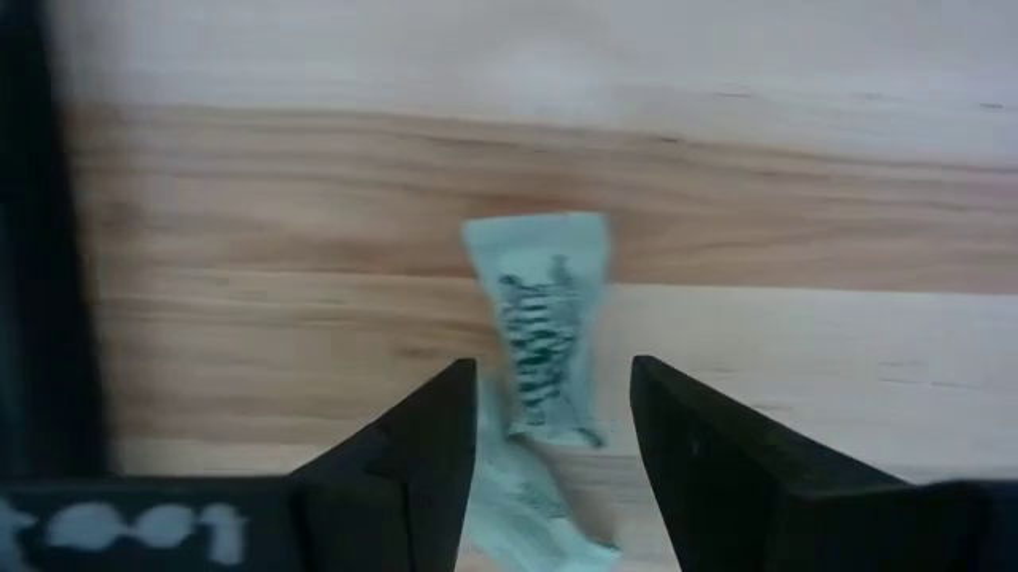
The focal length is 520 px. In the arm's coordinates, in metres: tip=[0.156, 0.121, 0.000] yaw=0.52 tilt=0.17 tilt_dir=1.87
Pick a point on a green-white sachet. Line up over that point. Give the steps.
Green-white sachet: pixel (538, 255)
Where the gripper would land: (558, 375)
Gap right in the picture ~ -0.005 m
Gap up in the picture ~ 0.027 m
Picture right, in the arm's axes = (cos(yaw), sin(yaw)) = (cos(0.52), sin(0.52)) = (0.868, 0.497)
Picture up, in the arm's axes = (-sin(yaw), cos(yaw)) = (-0.497, 0.868)
Move = gap right * picture right + gap up * picture up = -0.005 * (0.868, 0.497) + 0.027 * (-0.497, 0.868) = (-0.018, 0.021) m
New position = tip + move = (0.156, 0.121) + (-0.018, 0.021) = (0.138, 0.142) m
Distance to move = sqrt((-0.018)**2 + 0.021**2) = 0.028 m
Lined up before moving (within 0.02 m)? 0.028 >= 0.02, so no
